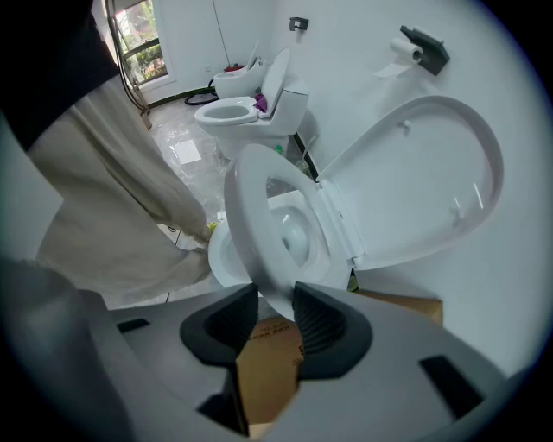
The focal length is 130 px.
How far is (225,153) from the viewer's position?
1003 mm

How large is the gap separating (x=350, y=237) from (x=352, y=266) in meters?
0.112

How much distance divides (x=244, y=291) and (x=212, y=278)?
0.846 m

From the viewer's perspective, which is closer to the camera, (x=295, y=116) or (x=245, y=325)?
(x=245, y=325)

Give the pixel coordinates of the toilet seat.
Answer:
[251, 225]

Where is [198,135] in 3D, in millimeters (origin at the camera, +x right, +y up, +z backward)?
(-823, 885, -1135)

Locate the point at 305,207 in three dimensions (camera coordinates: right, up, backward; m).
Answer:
(0.121, 0.041, -0.513)

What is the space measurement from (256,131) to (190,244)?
877 mm

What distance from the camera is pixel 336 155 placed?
759mm

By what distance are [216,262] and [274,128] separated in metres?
0.843

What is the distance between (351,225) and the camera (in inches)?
17.10

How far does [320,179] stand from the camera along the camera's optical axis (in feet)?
1.653

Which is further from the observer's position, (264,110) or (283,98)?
(264,110)

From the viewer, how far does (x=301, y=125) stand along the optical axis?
1.043 meters

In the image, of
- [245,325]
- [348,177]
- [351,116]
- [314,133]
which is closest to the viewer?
[245,325]

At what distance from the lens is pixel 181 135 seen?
112.1 cm

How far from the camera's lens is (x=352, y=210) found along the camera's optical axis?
0.437m

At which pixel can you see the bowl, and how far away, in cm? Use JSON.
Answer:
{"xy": [218, 255], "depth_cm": 42.2}

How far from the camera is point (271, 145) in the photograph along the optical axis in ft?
3.050
